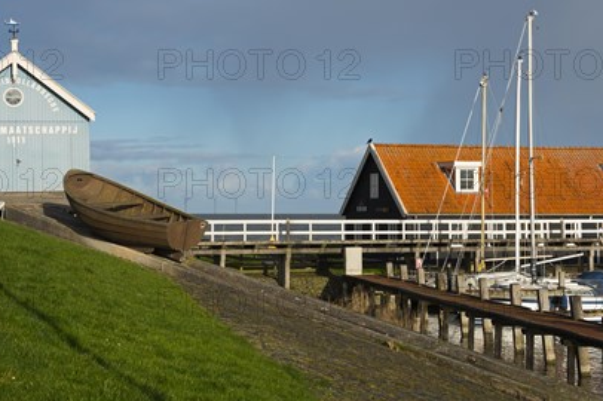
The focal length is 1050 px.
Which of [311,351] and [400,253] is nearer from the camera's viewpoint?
[311,351]

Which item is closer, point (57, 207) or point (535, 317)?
point (535, 317)

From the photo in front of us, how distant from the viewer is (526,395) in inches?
680

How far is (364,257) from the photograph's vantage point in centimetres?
5219

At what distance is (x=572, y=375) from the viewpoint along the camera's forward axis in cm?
2517

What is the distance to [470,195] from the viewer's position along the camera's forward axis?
177 ft

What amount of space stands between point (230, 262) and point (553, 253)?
15475mm

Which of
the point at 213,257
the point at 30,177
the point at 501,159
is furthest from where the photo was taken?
the point at 501,159

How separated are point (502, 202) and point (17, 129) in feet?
85.1

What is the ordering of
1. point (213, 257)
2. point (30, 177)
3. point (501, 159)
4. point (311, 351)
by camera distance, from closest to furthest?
point (311, 351)
point (30, 177)
point (213, 257)
point (501, 159)

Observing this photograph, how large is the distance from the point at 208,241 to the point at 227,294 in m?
20.8

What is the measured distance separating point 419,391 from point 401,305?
22553mm

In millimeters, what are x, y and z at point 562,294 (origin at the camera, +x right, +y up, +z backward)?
(9660, -3496, -38729)

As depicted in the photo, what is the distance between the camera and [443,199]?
2028 inches

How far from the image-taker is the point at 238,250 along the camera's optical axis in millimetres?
43999

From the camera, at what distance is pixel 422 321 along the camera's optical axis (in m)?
34.7

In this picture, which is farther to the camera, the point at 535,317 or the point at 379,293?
the point at 379,293

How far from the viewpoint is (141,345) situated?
13.4 meters

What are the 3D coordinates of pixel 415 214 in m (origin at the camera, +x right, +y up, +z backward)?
(5.51, -0.69, -50.74)

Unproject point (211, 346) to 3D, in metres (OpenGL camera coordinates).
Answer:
(-1.24, -2.02, -14.43)

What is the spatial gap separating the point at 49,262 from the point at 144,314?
4.77 meters

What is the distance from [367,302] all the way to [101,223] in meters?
13.6

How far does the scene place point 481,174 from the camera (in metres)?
50.7
